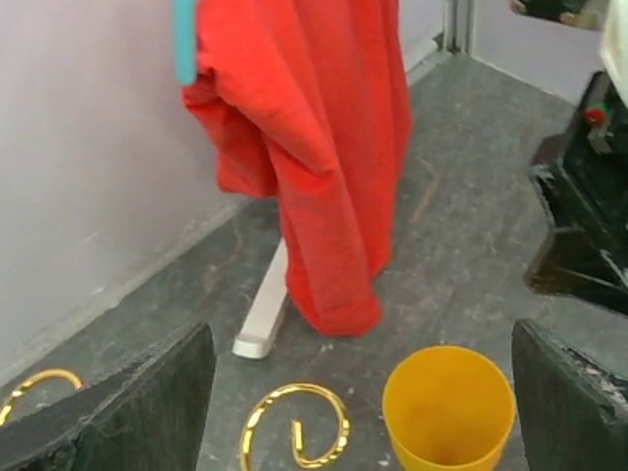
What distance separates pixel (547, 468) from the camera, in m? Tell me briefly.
Pixel (547, 468) is at a depth of 0.112 metres.
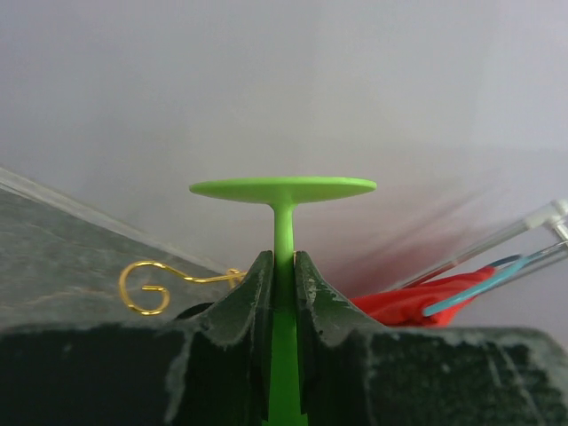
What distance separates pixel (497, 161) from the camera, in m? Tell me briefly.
Pixel (497, 161) is at a depth of 0.574 metres.
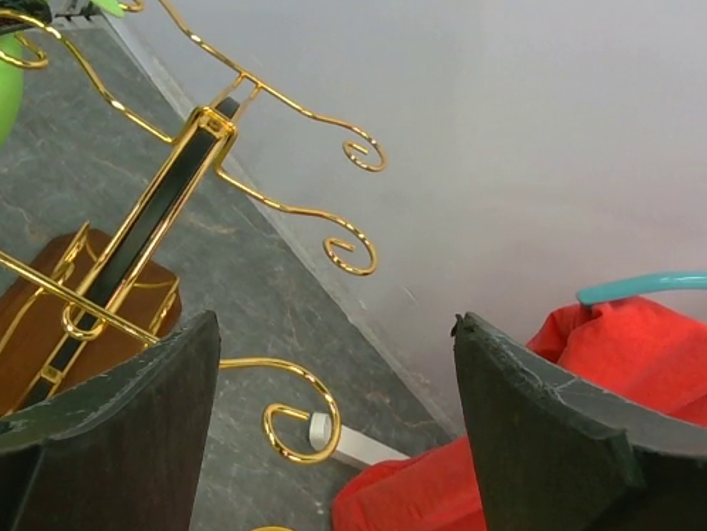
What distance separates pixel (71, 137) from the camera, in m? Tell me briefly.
Pixel (71, 137) is at a depth of 0.605 metres.
